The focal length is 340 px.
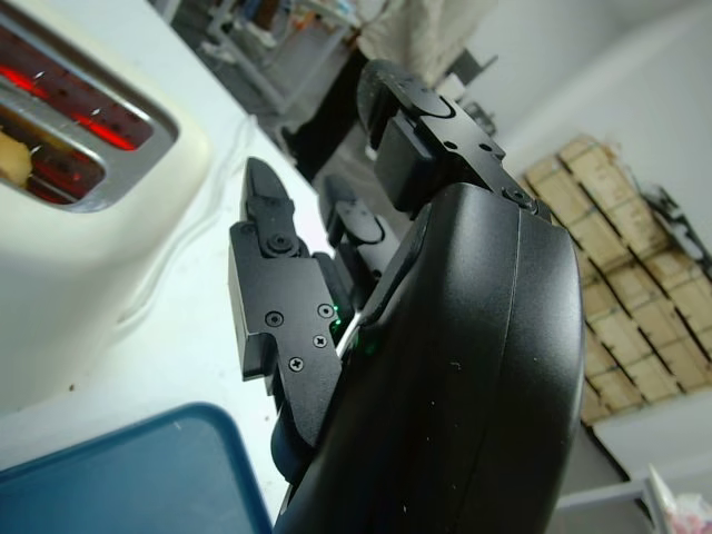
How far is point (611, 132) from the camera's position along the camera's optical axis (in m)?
2.620

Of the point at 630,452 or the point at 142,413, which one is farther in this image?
the point at 630,452

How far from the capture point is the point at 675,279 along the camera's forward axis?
7.694 ft

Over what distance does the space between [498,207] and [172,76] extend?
21.67 inches

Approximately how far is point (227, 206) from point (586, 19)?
11.973ft

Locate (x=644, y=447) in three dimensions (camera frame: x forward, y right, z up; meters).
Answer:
(2.536, 2.315, -1.442)

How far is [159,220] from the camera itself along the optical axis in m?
0.130

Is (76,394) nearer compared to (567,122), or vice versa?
(76,394)

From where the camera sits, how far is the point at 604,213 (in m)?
2.563

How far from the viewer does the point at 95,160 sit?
131 millimetres

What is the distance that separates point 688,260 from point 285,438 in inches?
129.71

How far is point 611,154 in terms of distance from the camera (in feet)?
8.291

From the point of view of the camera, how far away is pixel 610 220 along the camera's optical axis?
2549mm

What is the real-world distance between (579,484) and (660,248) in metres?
1.744

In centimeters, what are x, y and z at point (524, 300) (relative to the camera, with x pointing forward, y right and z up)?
(6.4, 3.4, -0.7)

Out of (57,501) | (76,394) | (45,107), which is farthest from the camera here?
(76,394)

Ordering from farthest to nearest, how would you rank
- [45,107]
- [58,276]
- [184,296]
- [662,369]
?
[662,369], [184,296], [45,107], [58,276]

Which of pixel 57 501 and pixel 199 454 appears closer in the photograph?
pixel 57 501

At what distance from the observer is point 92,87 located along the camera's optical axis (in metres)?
0.154

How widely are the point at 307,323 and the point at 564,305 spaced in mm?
55

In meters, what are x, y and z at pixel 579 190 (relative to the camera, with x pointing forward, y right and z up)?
(2.627, 1.826, 0.563)

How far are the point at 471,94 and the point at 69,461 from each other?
147.28 inches

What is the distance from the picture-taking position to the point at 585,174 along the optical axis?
2.604m
